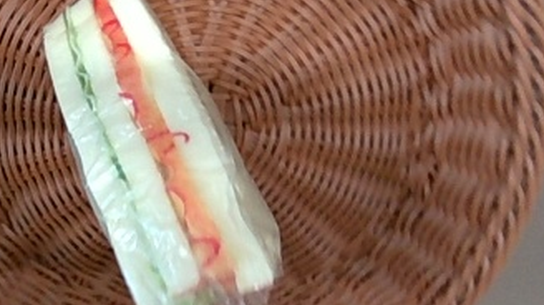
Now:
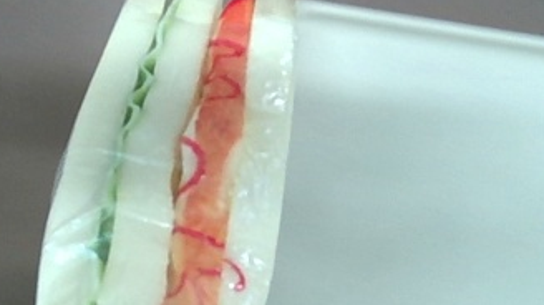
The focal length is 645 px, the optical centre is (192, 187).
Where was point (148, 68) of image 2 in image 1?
moved
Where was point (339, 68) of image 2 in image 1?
out of view
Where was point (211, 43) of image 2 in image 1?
moved
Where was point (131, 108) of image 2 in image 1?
moved
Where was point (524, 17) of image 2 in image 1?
out of view
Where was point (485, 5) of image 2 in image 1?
out of view
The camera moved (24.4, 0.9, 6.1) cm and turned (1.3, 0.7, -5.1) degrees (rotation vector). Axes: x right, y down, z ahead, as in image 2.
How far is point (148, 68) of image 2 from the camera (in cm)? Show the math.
Match in image 1: it moved, so can't triangulate
Depth by eye ≈ 14.3 cm
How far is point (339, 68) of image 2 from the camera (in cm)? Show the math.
Match in image 1: out of view, so can't triangulate
Depth by eye ≈ 24.9 cm
